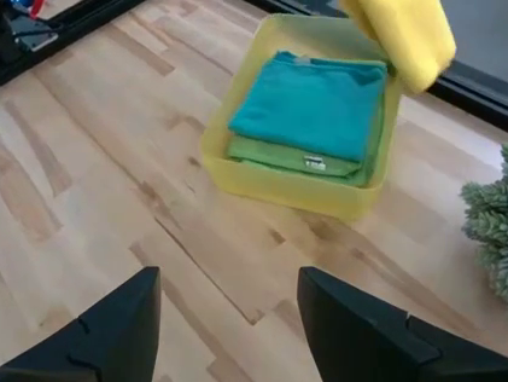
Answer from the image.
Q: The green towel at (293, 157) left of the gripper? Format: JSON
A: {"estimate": false}
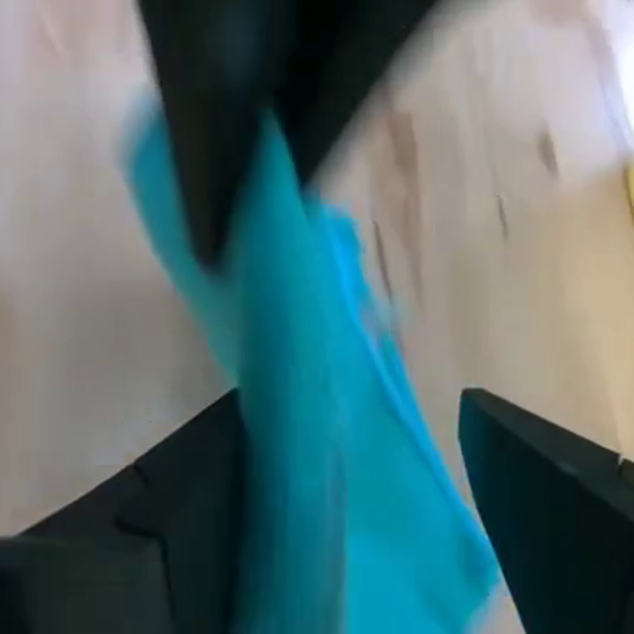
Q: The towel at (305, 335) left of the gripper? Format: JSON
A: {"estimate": true}
